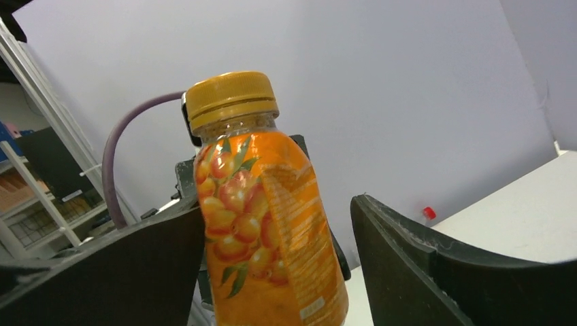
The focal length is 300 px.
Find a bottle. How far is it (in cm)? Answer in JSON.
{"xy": [277, 283], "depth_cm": 11.1}
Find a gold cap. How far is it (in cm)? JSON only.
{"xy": [235, 94], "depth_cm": 12.1}
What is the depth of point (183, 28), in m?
0.66
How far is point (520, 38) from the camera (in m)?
0.69
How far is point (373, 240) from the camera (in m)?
0.12
